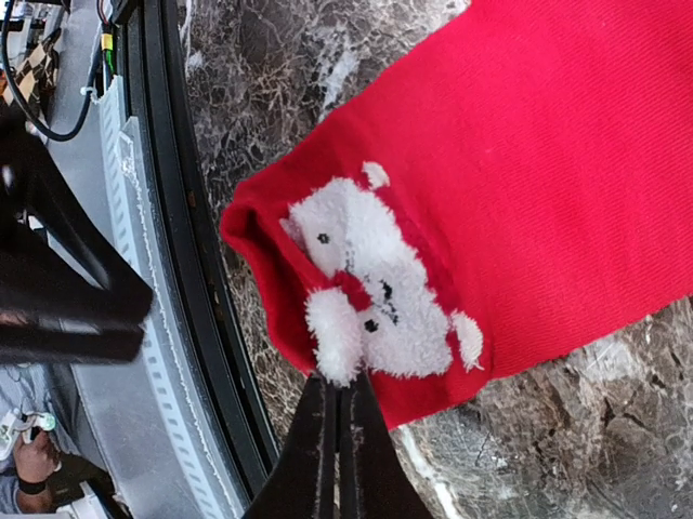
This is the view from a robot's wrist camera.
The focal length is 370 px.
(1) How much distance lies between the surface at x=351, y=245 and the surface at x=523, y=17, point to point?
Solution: distance from the surface at x=351, y=245 to the surface at x=523, y=17 is roughly 6.9 cm
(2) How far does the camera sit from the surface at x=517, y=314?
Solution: The camera is separated from the surface at x=517, y=314 by 7.5 cm.
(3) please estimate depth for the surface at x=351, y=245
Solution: From where the picture was taken, the surface at x=351, y=245 is about 9.2 cm away.
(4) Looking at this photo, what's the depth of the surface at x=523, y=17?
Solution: The distance from the camera to the surface at x=523, y=17 is 6.3 cm.
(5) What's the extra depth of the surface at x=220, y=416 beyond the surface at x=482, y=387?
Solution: Taking the surface at x=482, y=387 as the reference, the surface at x=220, y=416 is farther away by 9.8 cm.
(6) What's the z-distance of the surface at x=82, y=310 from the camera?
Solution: The distance between the lens and the surface at x=82, y=310 is 8.8 cm.
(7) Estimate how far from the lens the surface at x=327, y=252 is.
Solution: The picture puts the surface at x=327, y=252 at a depth of 9.2 cm.
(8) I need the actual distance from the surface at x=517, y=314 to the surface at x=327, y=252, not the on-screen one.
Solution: Measured point to point, the surface at x=517, y=314 and the surface at x=327, y=252 are 4.7 cm apart.
